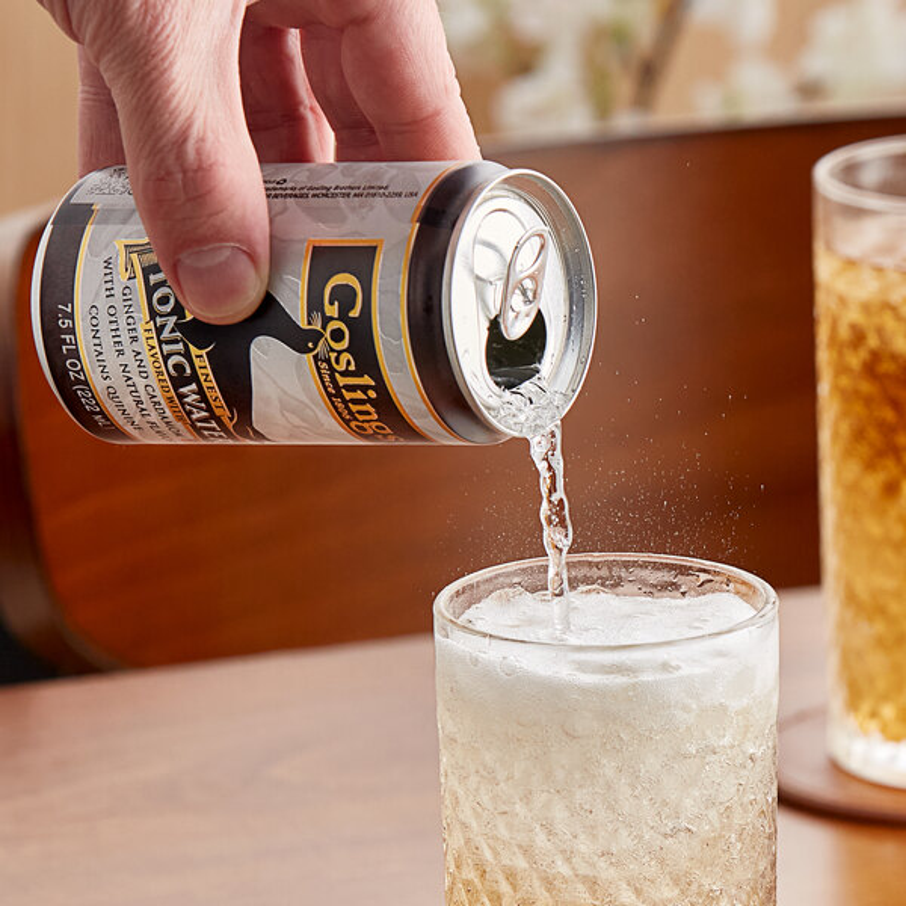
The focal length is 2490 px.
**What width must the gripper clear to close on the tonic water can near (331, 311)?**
Roughly 2.2 inches

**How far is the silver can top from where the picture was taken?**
Roughly 19.8 inches

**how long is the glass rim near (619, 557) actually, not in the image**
Roughly 2.6 inches

